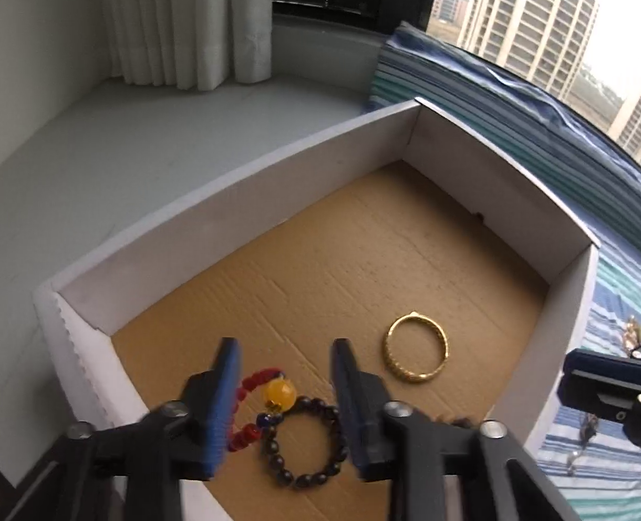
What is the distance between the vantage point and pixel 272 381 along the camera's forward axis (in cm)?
23.9

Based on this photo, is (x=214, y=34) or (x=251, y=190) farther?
(x=214, y=34)

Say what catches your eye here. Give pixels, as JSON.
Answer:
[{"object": "red bracelet", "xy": [251, 408]}, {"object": "box", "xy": [564, 227]}]

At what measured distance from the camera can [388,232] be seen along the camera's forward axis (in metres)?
0.360

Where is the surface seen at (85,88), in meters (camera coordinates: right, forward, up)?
(-0.507, 0.505, 0.391)

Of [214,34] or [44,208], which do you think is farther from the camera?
[214,34]

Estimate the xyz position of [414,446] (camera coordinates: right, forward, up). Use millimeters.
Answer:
(24, 66, -43)

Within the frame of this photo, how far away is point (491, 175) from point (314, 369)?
0.314m

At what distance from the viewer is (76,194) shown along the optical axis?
0.355 m

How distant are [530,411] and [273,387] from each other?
0.691 feet

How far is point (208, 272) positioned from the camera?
294 millimetres

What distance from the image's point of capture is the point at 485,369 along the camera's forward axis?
28.3 centimetres

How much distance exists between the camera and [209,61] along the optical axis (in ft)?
1.573

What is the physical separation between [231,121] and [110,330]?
0.377 metres

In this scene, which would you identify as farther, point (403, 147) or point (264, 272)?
point (403, 147)

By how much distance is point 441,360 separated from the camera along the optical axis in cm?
28.1

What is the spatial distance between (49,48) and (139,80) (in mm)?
226

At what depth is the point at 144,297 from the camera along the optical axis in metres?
0.248
